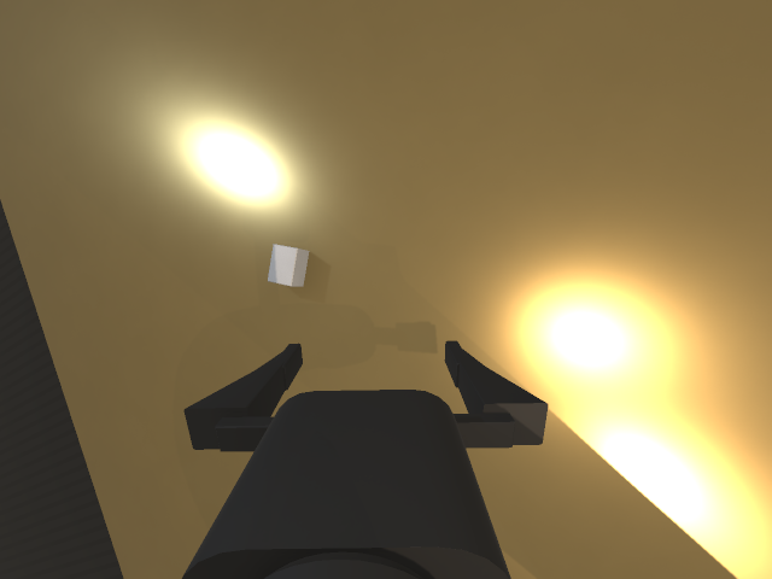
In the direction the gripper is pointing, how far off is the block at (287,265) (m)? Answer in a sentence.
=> The forward offset of the block at (287,265) from the gripper's fingertips along the gripper's pointing direction is 0.060 m.
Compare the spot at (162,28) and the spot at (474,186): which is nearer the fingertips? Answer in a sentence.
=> Considering the spot at (162,28) and the spot at (474,186), the one nearest the gripper tips turns out to be the spot at (474,186).
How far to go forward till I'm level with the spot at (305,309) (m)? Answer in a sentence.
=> Ignoring sideways offset, the spot at (305,309) is ahead of the fingertips along the tool axis by 0.068 m.
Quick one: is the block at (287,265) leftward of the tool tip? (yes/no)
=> Yes
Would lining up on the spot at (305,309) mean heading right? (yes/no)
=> No
